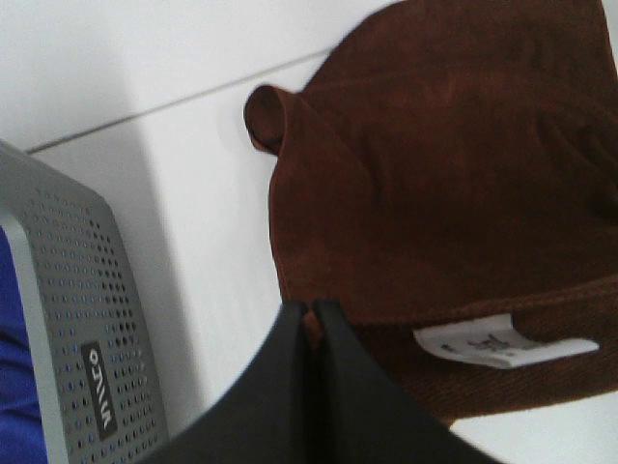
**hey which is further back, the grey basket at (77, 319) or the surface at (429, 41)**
the surface at (429, 41)

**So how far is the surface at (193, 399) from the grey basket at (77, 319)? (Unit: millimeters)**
143 millimeters

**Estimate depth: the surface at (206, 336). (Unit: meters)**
0.391 meters

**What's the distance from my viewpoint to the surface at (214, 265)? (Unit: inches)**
15.9 inches

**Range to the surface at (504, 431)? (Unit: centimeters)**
35.7 centimeters

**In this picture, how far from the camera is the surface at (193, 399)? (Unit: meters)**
0.382 meters

